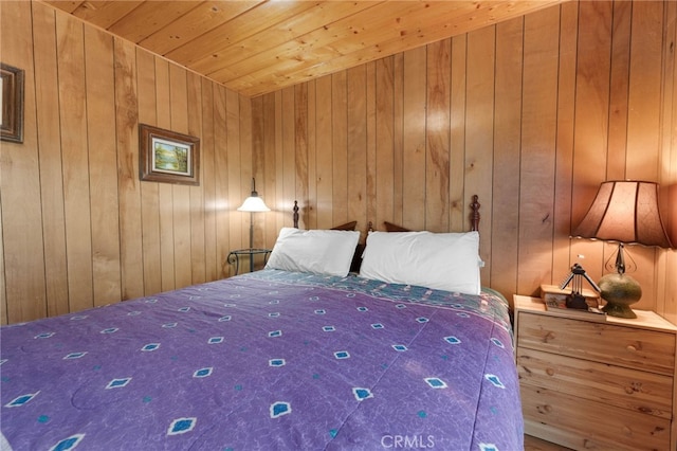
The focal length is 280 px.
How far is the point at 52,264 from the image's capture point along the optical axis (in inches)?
67.4

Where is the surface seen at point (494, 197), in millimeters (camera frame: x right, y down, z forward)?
(1030, -185, 1855)

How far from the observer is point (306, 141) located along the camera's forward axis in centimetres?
262

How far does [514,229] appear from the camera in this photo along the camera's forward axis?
180 centimetres

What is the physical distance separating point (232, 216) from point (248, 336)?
2.00m

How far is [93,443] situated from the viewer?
1.74ft

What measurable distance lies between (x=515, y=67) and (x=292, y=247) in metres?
1.93

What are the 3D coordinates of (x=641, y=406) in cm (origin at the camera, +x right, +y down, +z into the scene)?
(134, 79, 124)

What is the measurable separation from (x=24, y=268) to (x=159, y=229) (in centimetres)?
76

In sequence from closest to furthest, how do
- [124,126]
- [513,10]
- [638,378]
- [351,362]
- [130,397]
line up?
[130,397]
[351,362]
[638,378]
[513,10]
[124,126]

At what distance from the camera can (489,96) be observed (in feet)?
6.09

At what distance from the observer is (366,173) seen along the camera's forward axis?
2318 millimetres

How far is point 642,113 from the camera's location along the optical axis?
58.4 inches

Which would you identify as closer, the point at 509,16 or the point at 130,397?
the point at 130,397

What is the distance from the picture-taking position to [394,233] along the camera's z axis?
1.95 m

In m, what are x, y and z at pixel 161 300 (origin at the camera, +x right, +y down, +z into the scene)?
(-0.91, 0.38, 1.45)

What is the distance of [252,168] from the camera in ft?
9.73

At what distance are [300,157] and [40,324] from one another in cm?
203

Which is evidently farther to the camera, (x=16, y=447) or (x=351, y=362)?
(x=351, y=362)

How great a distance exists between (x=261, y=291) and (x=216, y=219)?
4.44 ft

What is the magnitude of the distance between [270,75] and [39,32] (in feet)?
4.71

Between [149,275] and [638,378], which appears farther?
[149,275]

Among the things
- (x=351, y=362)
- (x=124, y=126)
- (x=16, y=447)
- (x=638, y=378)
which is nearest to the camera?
(x=16, y=447)
